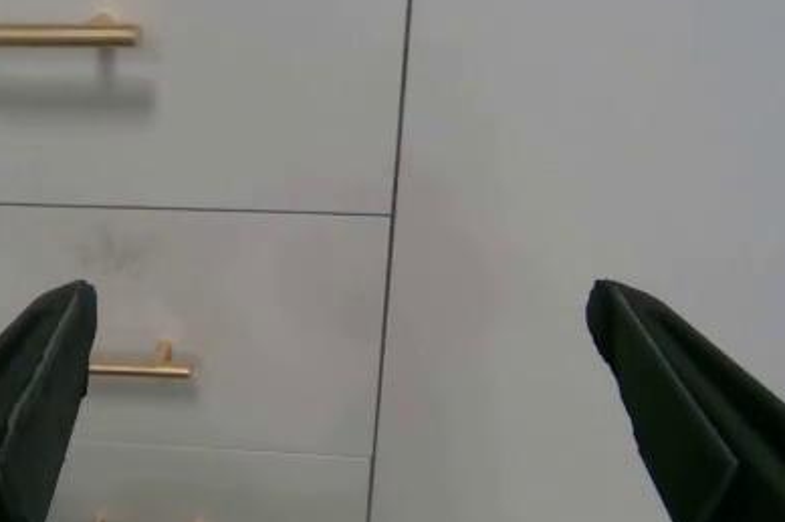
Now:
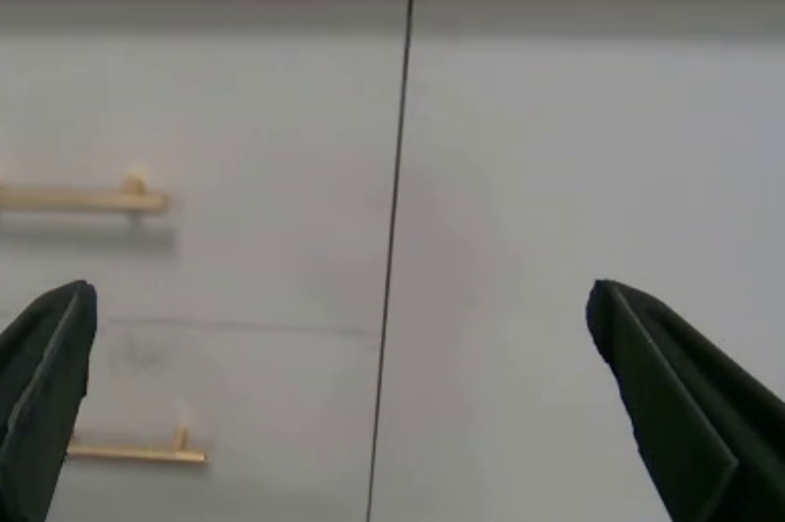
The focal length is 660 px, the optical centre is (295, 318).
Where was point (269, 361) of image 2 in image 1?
[263, 255]
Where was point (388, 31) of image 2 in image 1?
out of view
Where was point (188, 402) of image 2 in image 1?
[173, 309]
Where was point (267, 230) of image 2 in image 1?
[259, 80]
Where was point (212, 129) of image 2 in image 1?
out of view
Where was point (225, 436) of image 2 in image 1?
[214, 352]
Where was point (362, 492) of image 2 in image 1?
[368, 421]
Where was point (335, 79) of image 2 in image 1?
out of view
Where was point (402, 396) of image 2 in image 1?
[415, 296]
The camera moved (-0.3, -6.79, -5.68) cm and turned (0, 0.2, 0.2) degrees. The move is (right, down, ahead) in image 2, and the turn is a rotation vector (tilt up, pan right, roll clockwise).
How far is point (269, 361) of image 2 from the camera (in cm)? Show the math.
In image 1: (263, 255)
Lens distortion: small
Corrected for the turn = (263, 255) rotated by (0, -0.2, -0.2) degrees = (260, 255)
Disparity in y = 255 - 361 = -106 px
Pixels from centre = 255 - 318 = -63 px
Depth = (focal length * move down - pixels from centre * move ahead) / disparity = (660 * (-6.79) - (-63) * (-5.68)) / (-106) = (-4481.4 - 357.84) / (-106) = -4839.24 / (-106) = 45.7 cm
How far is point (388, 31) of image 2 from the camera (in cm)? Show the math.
In image 1: out of view, so can't triangulate
Estimated depth: about 30.4 cm
